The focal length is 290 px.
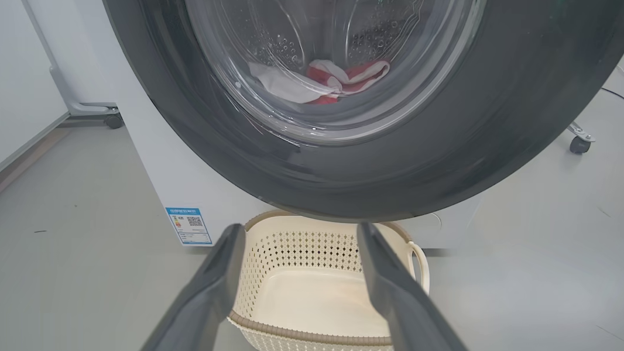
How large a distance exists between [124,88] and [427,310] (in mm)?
457

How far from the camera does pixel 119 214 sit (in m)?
0.686

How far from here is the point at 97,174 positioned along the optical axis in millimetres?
820

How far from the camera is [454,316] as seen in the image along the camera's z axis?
0.490 meters

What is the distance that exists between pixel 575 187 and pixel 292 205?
0.864m

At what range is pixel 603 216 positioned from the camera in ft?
2.323

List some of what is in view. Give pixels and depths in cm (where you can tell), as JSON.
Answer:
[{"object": "empty basket", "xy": [308, 335], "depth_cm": 32.1}, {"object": "washing machine door", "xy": [389, 168]}, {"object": "clothes", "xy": [345, 78], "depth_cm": 45.4}]

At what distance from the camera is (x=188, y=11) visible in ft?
1.138

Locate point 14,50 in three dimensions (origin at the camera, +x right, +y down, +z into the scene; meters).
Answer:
(-0.871, -0.372, 0.787)

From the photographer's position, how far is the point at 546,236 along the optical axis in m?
0.651

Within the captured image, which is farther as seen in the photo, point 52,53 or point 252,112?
point 52,53

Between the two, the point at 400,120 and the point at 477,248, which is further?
the point at 477,248

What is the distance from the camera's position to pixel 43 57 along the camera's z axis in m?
0.890

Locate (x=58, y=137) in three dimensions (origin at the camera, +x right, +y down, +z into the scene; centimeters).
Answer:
(-93.3, -14.3, 100.4)

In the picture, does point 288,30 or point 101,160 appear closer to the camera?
point 288,30

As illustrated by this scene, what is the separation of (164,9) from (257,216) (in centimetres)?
31.5

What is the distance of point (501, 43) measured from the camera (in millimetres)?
316

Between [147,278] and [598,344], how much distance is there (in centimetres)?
81.5
